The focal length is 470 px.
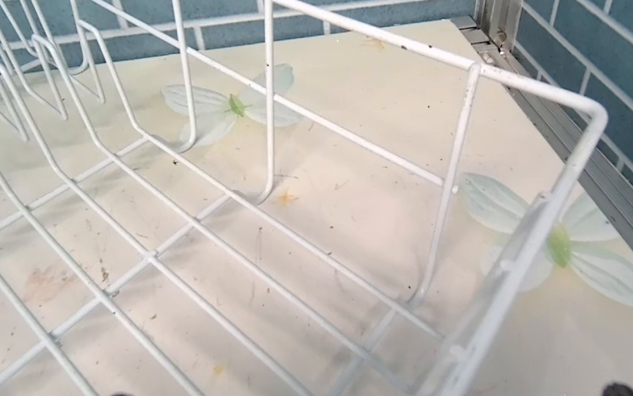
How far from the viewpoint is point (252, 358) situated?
0.747ft

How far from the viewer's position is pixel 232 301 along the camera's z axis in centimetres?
24.9

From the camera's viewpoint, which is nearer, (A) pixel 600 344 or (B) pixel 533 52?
(A) pixel 600 344

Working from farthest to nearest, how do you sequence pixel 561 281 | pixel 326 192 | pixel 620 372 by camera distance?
1. pixel 326 192
2. pixel 561 281
3. pixel 620 372

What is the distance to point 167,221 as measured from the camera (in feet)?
0.946

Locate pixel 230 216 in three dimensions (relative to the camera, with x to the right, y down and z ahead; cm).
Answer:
(-4.9, 0.9, 28.7)

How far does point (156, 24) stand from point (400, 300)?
0.338 meters

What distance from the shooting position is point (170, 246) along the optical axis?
27.6cm

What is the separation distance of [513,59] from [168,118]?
339mm

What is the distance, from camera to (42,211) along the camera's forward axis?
0.301 m

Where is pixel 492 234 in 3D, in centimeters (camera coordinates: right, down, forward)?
(10.1, 1.9, 26.1)

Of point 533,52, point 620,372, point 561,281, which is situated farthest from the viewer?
point 533,52

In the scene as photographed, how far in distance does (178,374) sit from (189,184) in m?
0.117

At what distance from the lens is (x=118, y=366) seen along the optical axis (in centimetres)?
23.2

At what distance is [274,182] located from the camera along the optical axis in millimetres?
303

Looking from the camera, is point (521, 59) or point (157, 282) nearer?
point (157, 282)

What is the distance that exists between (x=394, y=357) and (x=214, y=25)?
0.341m

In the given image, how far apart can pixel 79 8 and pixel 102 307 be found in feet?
0.913

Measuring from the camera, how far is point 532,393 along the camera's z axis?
20.5 centimetres

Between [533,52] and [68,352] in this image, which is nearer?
[68,352]

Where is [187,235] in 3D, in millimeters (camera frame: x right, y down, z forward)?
(-72, 19, 279)

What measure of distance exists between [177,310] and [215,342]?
28 mm

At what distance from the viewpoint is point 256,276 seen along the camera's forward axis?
0.843 ft
